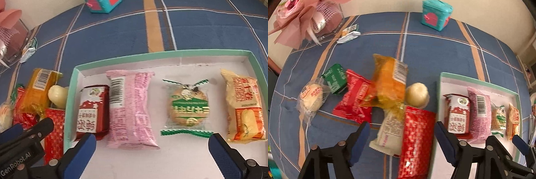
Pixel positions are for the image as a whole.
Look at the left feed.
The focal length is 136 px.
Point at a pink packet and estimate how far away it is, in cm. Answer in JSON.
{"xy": [128, 112], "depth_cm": 14.5}
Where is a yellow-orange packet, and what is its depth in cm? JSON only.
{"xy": [244, 108], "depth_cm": 14.0}
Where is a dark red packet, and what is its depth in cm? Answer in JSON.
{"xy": [92, 112], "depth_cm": 16.4}
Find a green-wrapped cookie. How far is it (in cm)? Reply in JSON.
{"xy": [189, 108], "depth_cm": 15.7}
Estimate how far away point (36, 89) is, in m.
0.165
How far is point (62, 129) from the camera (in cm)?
16.8
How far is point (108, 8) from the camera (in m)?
0.278
